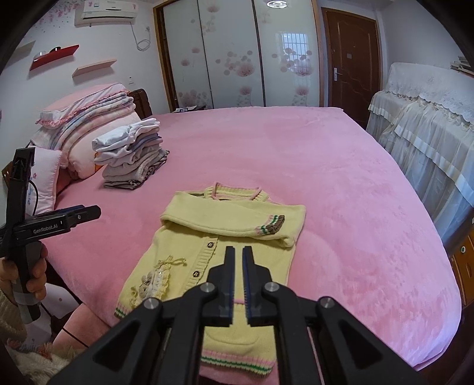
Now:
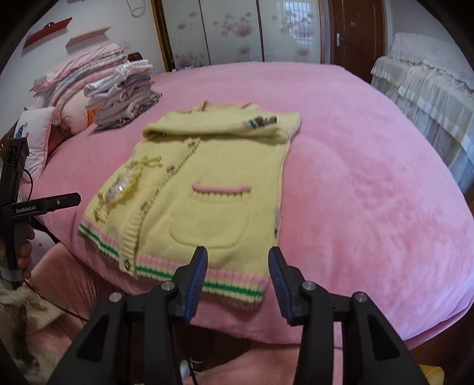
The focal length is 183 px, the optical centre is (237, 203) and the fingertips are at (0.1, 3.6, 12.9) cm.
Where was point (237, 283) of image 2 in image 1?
[255, 364]
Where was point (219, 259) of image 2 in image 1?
[243, 351]
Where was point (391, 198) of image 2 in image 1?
[373, 291]
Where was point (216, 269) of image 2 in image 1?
[241, 356]
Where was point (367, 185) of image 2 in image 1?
[354, 282]
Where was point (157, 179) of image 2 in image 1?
[186, 282]
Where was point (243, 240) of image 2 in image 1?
[259, 340]
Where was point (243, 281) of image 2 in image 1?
[259, 362]
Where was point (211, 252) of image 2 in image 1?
[237, 346]
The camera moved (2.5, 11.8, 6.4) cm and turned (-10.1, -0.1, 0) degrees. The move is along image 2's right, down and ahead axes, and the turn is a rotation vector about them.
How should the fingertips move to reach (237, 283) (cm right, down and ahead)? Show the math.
Same point in image 1: (255, 364)
Lens distortion: too large to triangulate
Depth by eye ≈ 14.6 cm
Right of the camera ≈ -0.1 cm
Down from the camera ≈ 6.9 cm
Offset = (right, down, depth) - fingertips = (-0.1, 6.9, 14.6) - (0.1, 3.6, 12.9) = (-0.2, 3.3, 1.7) cm
Would the fingertips close on that exact spot? no
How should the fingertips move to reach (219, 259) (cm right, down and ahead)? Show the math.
Same point in image 1: (243, 351)
Lens distortion: too large to triangulate
Depth by eye ≈ 15.7 cm
Right of the camera ≈ -1.7 cm
Down from the camera ≈ 5.0 cm
Offset = (right, down, depth) - fingertips = (-1.7, 5.0, 15.7) - (0.1, 3.6, 12.9) = (-1.8, 1.4, 2.8) cm
Would the fingertips close on that exact spot? no
